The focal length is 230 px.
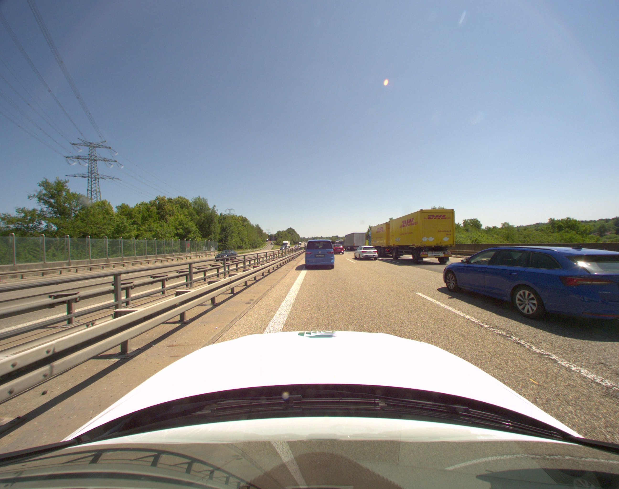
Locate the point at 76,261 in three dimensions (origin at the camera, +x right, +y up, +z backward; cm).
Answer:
(-2379, -184, -2323)

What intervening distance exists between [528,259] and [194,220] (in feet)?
198

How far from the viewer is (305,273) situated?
12542 mm

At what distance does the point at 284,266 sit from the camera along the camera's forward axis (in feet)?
51.9

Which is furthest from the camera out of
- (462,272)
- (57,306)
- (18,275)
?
(18,275)

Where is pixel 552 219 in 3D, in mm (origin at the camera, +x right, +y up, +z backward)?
(76858, 7523, -74656)

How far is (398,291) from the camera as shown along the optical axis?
741cm

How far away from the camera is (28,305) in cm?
380

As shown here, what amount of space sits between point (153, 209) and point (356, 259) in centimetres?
5303

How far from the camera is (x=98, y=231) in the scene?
153 ft

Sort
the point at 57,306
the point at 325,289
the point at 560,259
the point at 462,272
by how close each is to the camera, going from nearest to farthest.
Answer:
the point at 560,259 < the point at 57,306 < the point at 462,272 < the point at 325,289

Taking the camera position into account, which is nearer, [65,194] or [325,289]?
[325,289]

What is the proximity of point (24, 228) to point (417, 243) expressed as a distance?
64661 mm

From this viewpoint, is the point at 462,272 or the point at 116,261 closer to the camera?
the point at 462,272

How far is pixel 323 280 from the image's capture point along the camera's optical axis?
32.8 ft

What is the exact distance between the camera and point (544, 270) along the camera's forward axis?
4.45 meters

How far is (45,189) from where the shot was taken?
4197cm

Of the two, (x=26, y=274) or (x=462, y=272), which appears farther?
(x=26, y=274)

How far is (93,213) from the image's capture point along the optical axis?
156 feet

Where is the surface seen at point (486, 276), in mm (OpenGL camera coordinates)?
(4346, -833, -5841)

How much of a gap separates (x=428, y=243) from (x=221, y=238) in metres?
59.4

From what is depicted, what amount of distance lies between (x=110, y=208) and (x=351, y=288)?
219ft

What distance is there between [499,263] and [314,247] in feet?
32.0
